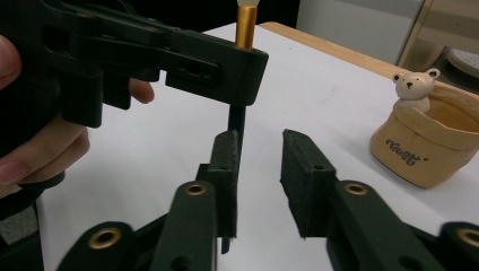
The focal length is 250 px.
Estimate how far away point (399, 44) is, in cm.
129.8
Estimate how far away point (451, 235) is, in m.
0.056
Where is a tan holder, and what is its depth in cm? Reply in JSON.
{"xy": [425, 143], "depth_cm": 21.7}
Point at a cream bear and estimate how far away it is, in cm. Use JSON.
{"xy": [415, 82], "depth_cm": 21.0}
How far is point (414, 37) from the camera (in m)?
1.241
